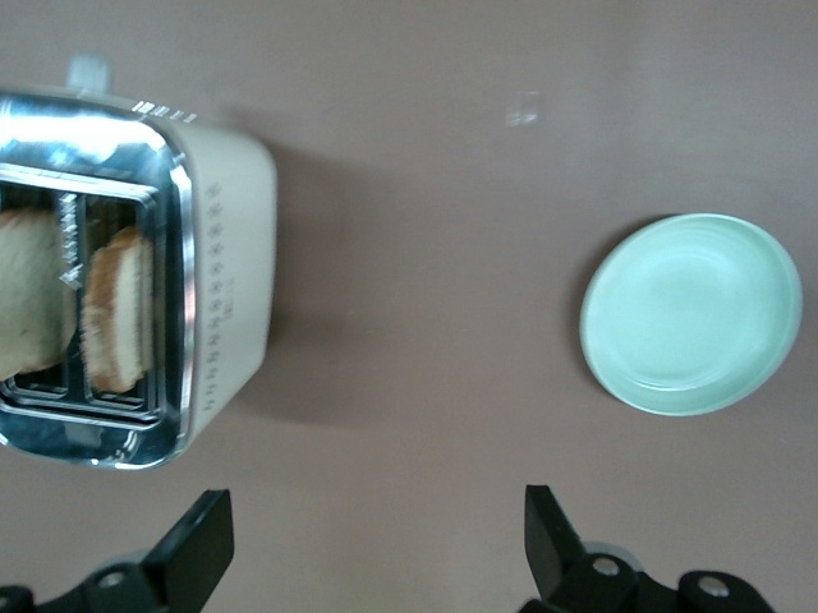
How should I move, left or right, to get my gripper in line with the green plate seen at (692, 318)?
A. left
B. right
B
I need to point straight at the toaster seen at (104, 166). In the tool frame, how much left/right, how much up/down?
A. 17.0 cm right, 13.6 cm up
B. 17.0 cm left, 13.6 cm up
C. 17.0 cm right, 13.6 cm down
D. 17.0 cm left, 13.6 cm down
B
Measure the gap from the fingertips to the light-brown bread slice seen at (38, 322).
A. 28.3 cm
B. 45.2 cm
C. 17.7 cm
A
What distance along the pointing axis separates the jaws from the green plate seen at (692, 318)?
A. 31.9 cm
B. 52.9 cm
A
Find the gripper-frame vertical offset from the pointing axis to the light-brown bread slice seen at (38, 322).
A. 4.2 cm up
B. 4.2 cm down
A
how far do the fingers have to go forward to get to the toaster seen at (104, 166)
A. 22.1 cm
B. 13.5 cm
B
